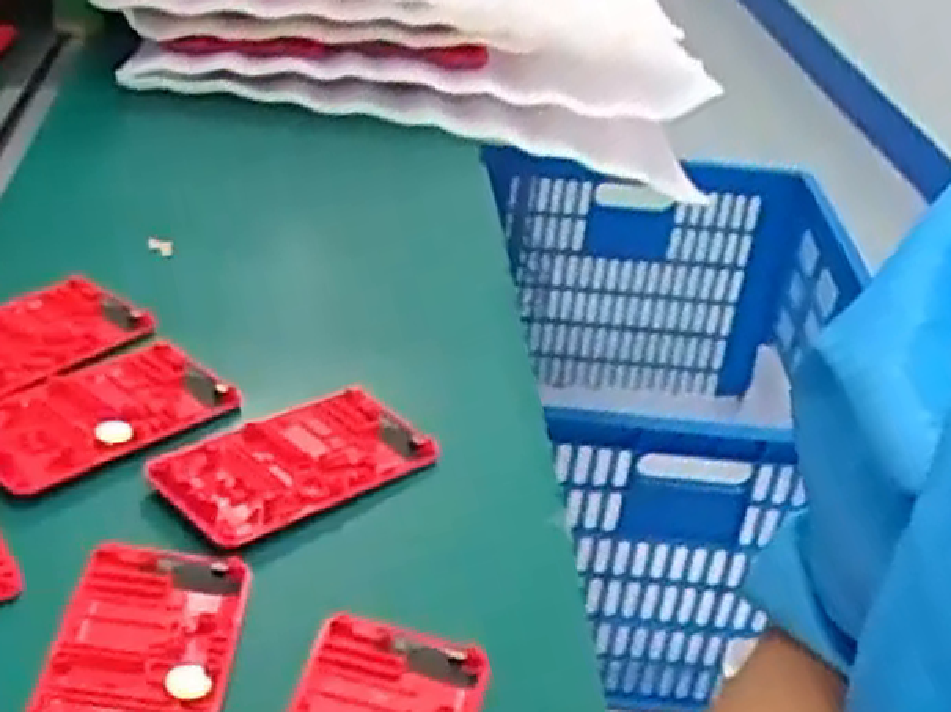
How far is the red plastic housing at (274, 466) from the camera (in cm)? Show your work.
Endpoints: (176, 511), (409, 422)
Real span ≈ 10.7 cm
Apparent span = √((409 - 176)² + (511 - 422)²) = 249 px
Focal length ≈ 1260 px
Depth = focal length · real span / apparent span = 1260 · 10.7 / 249 = 54.1 cm
